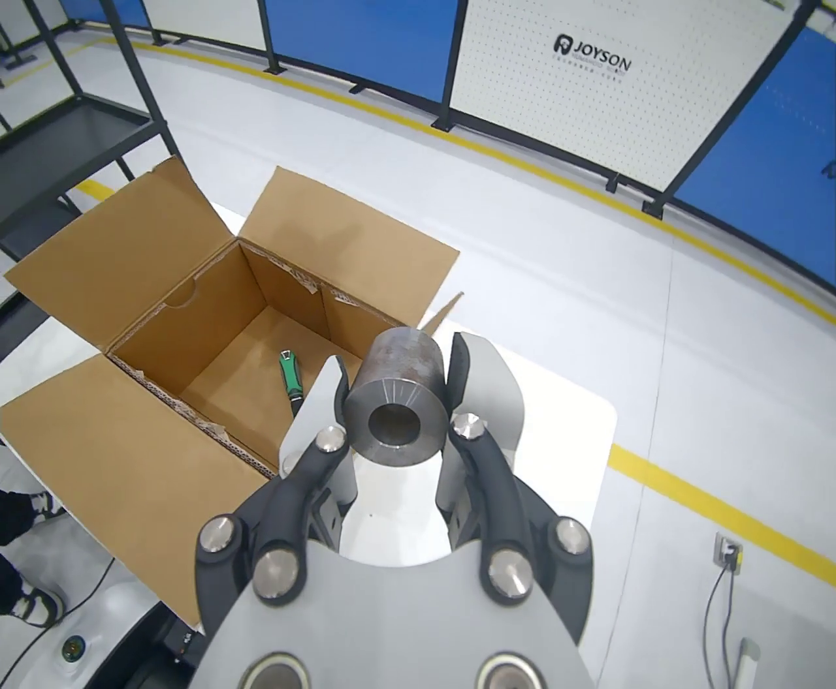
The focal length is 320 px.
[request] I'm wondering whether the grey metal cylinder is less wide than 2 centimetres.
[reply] No.
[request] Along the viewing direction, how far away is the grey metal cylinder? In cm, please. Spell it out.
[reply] Eleven centimetres.
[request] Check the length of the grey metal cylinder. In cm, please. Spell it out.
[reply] Five centimetres.
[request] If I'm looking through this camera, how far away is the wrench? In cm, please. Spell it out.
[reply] Fifty-one centimetres.
